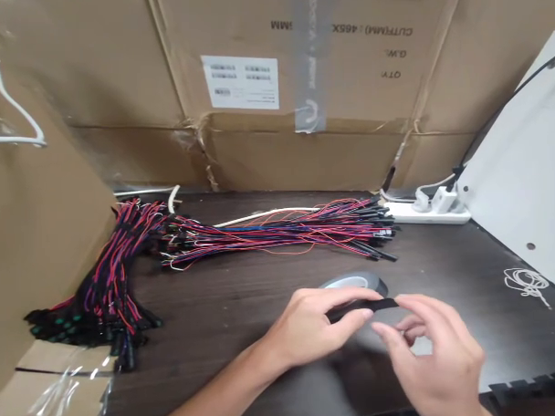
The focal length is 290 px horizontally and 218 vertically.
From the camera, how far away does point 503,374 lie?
0.842 ft

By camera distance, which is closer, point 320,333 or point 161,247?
point 320,333

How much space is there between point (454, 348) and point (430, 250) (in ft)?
0.970

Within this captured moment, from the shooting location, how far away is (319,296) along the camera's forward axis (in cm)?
24.4

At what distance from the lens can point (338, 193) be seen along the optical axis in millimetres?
635

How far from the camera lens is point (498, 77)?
1.463 feet

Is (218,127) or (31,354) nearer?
(31,354)

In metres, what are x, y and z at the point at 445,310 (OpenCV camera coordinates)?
(0.144, 0.117, 0.217)

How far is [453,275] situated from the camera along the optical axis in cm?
39.5

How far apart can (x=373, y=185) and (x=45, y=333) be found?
597 mm

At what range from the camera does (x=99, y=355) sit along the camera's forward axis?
0.317 meters

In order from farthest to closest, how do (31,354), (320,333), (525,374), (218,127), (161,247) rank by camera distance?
(218,127)
(161,247)
(31,354)
(525,374)
(320,333)

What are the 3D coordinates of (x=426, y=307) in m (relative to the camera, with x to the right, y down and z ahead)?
(0.130, 0.115, 0.222)

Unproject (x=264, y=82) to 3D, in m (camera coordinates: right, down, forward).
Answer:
(-0.013, -0.234, 0.456)

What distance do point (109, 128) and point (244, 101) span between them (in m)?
0.230

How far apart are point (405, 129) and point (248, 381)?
1.702ft

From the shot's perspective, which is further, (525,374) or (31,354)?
(31,354)

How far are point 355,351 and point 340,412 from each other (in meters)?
0.076

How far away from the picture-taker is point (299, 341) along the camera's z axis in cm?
22.9

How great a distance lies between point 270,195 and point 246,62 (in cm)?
30.0

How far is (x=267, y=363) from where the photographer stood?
22.4 cm

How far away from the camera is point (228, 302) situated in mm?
372

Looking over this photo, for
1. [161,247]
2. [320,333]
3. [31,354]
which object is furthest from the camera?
[161,247]
